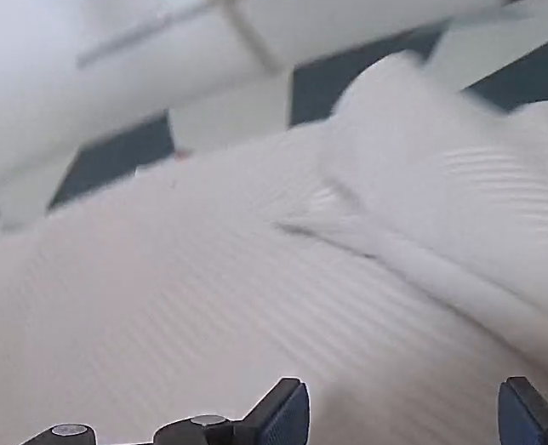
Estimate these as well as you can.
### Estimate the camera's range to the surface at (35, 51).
46.8 centimeters

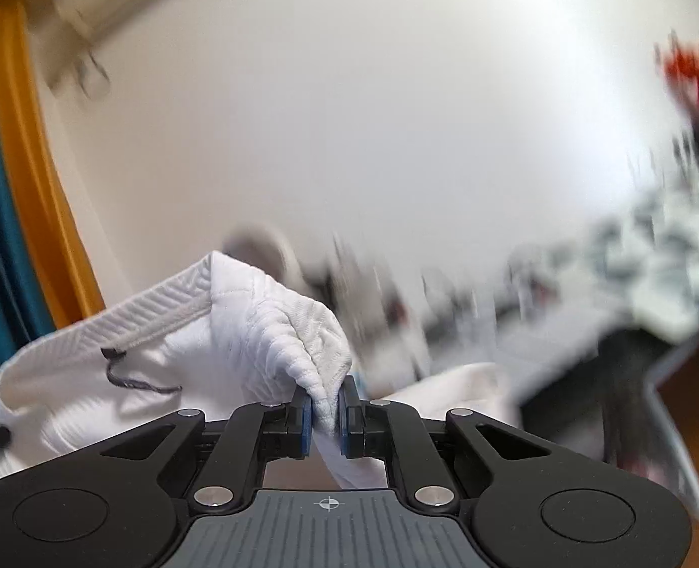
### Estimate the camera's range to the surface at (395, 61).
91.8 centimeters

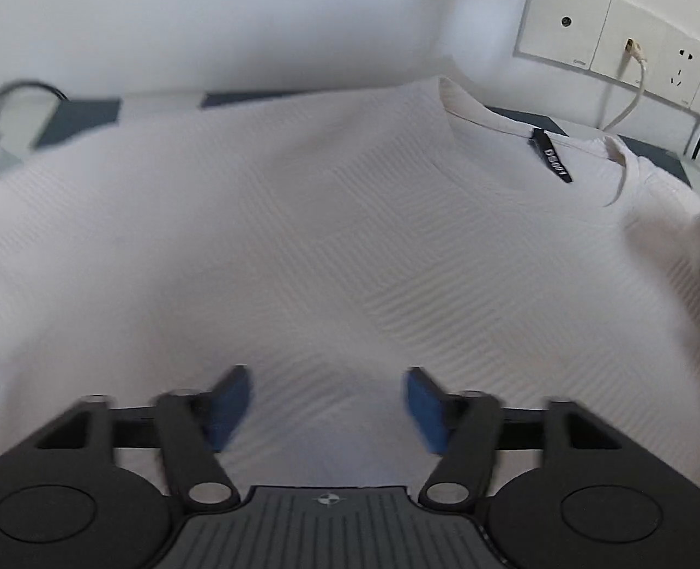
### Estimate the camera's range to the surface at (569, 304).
20.1 centimeters

